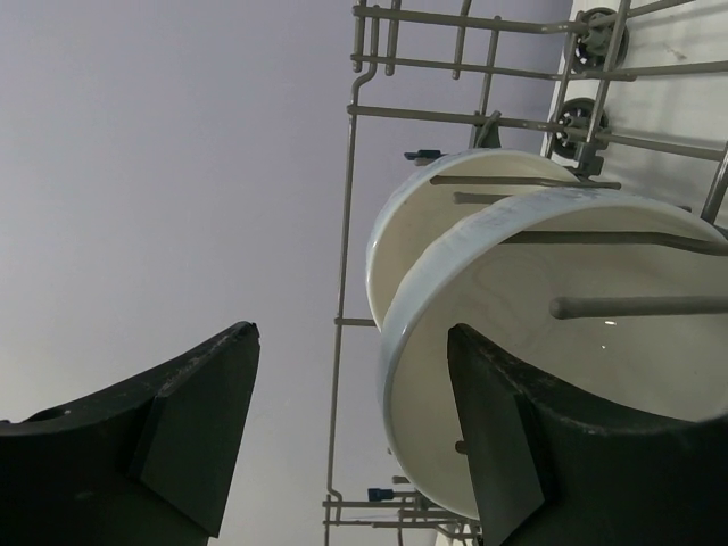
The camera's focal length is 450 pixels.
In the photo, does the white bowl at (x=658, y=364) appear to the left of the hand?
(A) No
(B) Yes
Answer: (A) No
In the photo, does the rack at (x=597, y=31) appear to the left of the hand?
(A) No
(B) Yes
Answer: (A) No
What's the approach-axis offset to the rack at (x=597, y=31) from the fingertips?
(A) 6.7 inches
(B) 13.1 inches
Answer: (A) 6.7 inches
